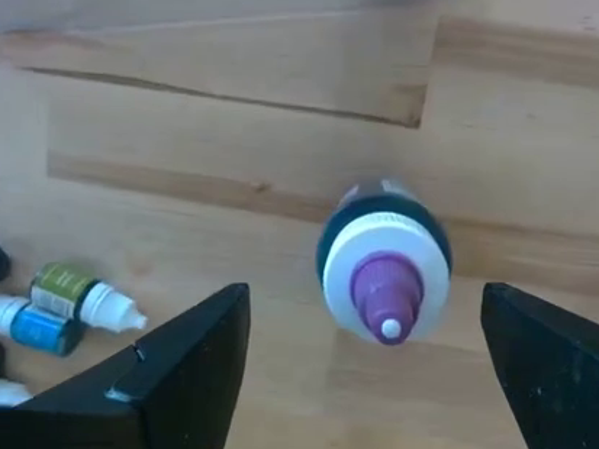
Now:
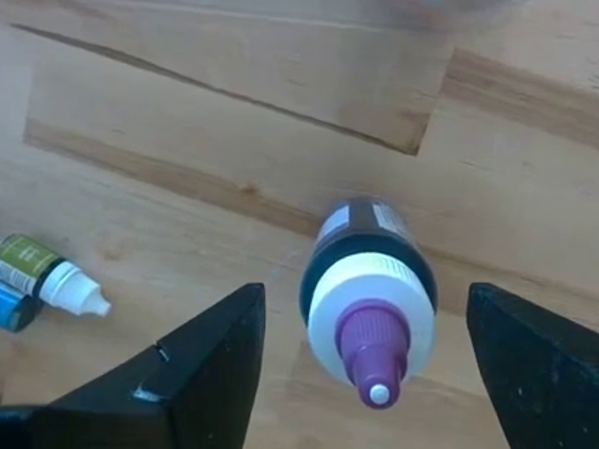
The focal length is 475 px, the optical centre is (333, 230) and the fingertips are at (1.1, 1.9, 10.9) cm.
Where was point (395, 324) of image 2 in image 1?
[406, 271]
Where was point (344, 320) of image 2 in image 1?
[356, 274]
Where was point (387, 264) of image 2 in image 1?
[394, 219]
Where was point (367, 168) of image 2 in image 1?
[371, 148]
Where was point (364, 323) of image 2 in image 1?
[375, 271]
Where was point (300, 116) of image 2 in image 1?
[298, 108]
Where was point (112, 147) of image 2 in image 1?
[128, 167]
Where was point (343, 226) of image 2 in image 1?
[350, 199]
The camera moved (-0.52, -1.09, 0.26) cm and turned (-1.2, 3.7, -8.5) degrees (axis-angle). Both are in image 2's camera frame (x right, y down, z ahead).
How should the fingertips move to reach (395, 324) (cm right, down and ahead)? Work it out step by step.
Match in image 1: (406, 271)
Lens distortion: small
Without the rotation = (406, 271) rotated by (1.2, -3.7, 8.5) degrees = (369, 269)
Parallax in y = 269 - 324 = -55 px
Pixels from centre = 269 - 230 = 39 px
Depth = (focal length · move down - pixels from centre · move ahead) / parallax = (475 · (-1.09) - 39 · 0.26) / (-55) = (-517.75 - 10.14) / (-55) = -527.89 / (-55) = 9.6 cm
Right of the camera = (x - centre x) · depth / focal length = (395 - 333) · 9.6 / 475 = 1.3 cm
Down from the camera = (y - centre y) · depth / focal length = (324 - 230) · 9.6 / 475 = 1.9 cm
Offset = (right, down, depth) - fingertips = (1.3, 1.9, 9.6) - (1.1, 1.9, 10.9) = (0.2, 0.0, -1.3) cm
If I closed now, would that point be between the fingertips? yes
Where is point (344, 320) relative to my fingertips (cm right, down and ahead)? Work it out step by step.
Match in image 1: (356, 274)
Lens distortion: small
Without the rotation = (356, 274) rotated by (1.2, -3.7, 8.5) degrees = (319, 265)
Parallax in y = 265 - 320 = -55 px
Pixels from centre = 265 - 230 = 35 px
Depth = (focal length · move down - pixels from centre · move ahead) / parallax = (475 · (-1.09) - 35 · 0.26) / (-55) = (-517.75 - 9.1) / (-55) = -526.85 / (-55) = 9.6 cm
Right of the camera = (x - centre x) · depth / focal length = (344 - 333) · 9.6 / 475 = 0.2 cm
Down from the camera = (y - centre y) · depth / focal length = (320 - 230) · 9.6 / 475 = 1.8 cm
Offset = (right, down, depth) - fingertips = (0.2, 1.8, 9.6) - (1.1, 1.9, 10.9) = (-0.9, -0.1, -1.3) cm
If I closed now, would that point be between the fingertips? yes
